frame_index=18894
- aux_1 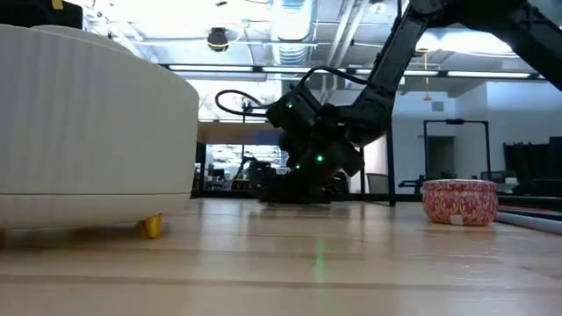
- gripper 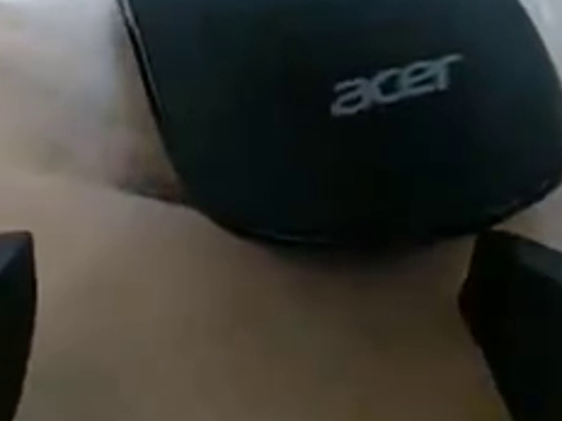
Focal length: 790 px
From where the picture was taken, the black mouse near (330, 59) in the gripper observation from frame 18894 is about 13.2 cm away.
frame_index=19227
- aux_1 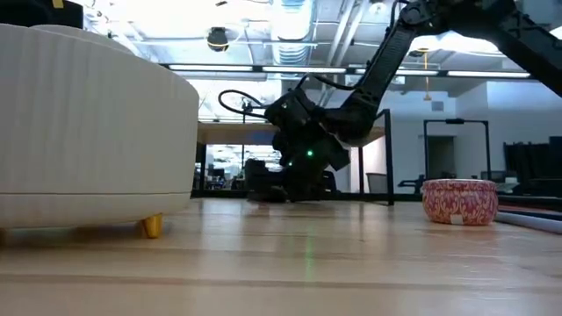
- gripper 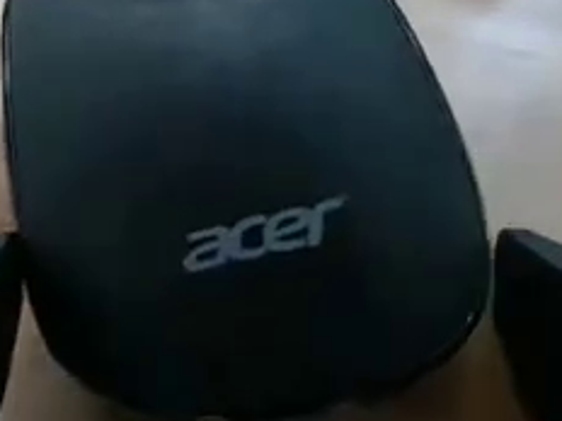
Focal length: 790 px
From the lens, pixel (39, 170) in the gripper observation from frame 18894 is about 14.6 cm away.
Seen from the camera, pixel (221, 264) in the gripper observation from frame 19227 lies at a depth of 9.4 cm.
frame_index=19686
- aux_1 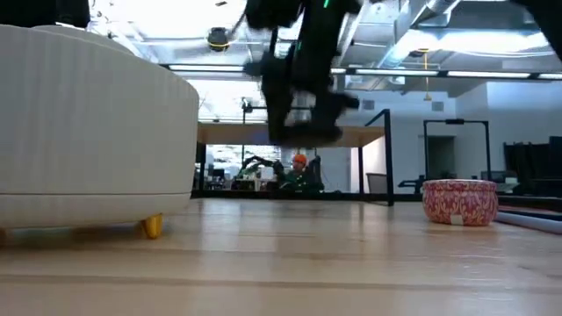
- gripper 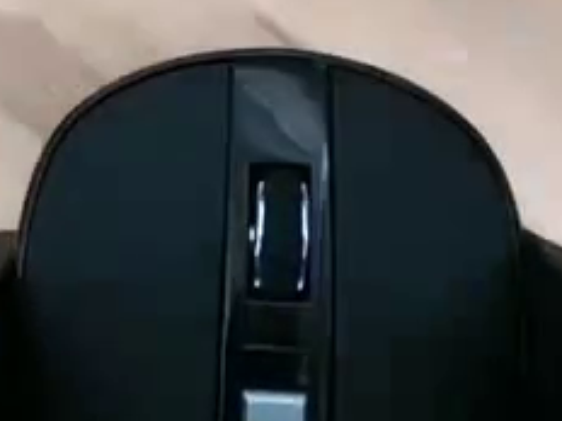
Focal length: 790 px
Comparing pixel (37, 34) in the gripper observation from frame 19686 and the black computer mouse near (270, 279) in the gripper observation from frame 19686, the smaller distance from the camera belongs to the black computer mouse near (270, 279) in the gripper observation from frame 19686.
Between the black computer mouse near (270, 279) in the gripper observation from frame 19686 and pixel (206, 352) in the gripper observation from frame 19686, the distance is 1.1 cm.
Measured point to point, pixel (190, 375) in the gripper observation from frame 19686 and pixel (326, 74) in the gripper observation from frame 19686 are 4.1 cm apart.
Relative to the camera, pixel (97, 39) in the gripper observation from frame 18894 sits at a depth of 17.2 cm.
